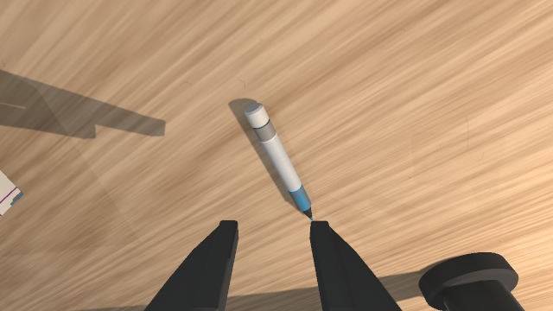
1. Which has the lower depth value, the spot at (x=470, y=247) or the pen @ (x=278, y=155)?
the pen @ (x=278, y=155)
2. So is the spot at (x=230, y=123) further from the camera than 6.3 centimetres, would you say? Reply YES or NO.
YES
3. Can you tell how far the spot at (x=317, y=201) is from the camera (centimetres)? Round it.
around 19 centimetres
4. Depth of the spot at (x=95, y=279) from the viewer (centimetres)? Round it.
around 23 centimetres
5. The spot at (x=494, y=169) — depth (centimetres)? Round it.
around 18 centimetres
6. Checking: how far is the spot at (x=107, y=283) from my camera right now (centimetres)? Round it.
around 24 centimetres
